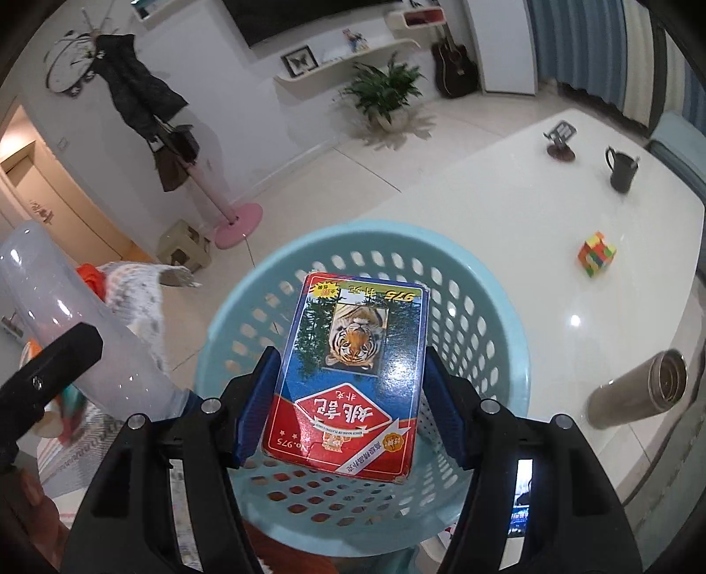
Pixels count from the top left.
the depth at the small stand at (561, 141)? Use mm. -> Somewhere near 496 mm.
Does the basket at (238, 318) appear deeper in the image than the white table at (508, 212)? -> No.
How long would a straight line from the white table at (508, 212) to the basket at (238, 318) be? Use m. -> Best guess: 0.542 m.
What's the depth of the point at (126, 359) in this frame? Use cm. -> Roughly 14.7 cm.
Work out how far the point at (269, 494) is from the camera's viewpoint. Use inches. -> It's 6.5 in away.
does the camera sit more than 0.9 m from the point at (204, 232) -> Yes.
